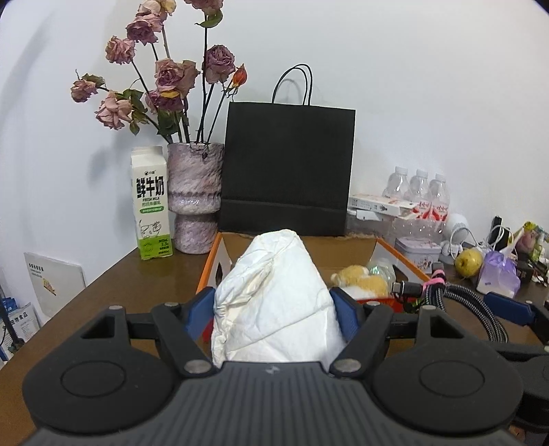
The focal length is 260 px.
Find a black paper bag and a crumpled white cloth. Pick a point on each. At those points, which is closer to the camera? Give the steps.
Black paper bag: pixel (286, 171), depth ≈ 48.6 cm
Crumpled white cloth: pixel (274, 298), depth ≈ 13.2 cm
Compare the depths: 13.2 < 48.6
Closer to the camera: crumpled white cloth
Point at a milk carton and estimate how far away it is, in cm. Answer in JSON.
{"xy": [151, 202], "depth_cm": 47.0}
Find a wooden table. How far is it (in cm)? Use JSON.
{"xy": [154, 274], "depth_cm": 44.0}
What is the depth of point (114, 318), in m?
0.078
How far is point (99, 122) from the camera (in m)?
0.569
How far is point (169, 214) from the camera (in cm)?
54.2
